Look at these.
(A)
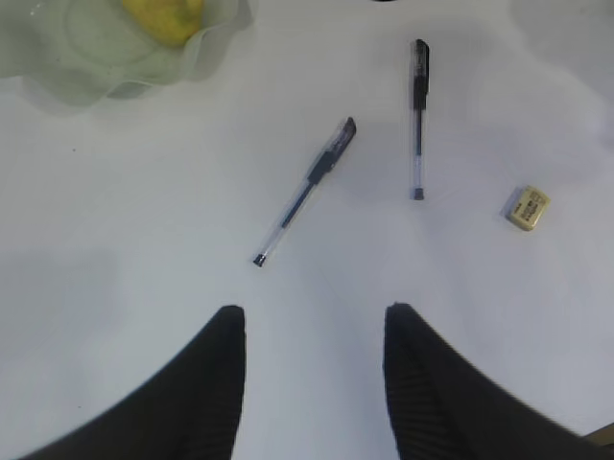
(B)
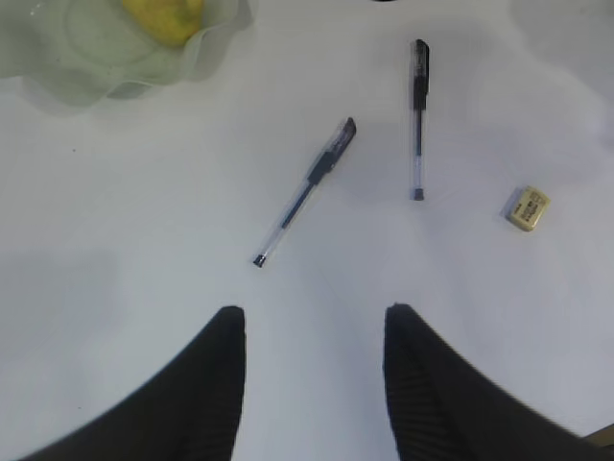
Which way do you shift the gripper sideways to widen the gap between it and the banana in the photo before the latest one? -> Right.
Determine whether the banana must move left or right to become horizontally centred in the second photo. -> Right.
